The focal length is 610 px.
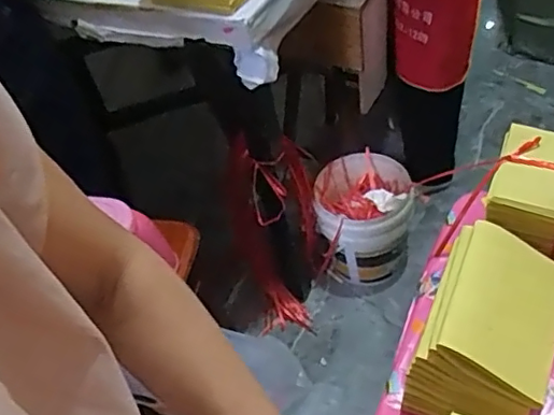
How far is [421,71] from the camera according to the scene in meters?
1.60

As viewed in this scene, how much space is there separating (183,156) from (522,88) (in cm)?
113.4

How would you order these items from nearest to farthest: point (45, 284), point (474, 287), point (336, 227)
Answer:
point (45, 284), point (474, 287), point (336, 227)

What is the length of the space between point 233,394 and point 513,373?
0.838 ft

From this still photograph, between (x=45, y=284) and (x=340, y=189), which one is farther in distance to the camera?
(x=340, y=189)

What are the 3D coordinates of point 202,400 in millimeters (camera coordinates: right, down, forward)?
(-46, 125, 401)

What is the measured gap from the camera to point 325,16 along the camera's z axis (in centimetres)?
144.4

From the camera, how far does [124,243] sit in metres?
0.41

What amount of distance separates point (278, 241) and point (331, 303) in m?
0.24

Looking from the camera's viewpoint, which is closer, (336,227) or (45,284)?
(45,284)

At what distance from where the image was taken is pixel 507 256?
0.58 metres

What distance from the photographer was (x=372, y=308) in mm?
1563

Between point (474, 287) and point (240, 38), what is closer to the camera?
point (474, 287)

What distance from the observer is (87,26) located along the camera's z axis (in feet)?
3.88

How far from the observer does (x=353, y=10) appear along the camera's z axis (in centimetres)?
140.1

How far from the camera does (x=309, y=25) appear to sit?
1.48 metres

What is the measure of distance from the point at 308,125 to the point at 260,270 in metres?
1.00

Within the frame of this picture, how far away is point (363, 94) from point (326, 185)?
0.28 meters

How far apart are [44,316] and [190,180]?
149.5 cm

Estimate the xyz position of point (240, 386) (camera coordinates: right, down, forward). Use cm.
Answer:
(-2.3, 11.9, 40.8)

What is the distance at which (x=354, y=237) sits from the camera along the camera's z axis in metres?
1.45

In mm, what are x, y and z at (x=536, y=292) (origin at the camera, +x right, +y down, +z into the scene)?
(244, 80, 545)

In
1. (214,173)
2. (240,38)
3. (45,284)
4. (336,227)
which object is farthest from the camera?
(214,173)
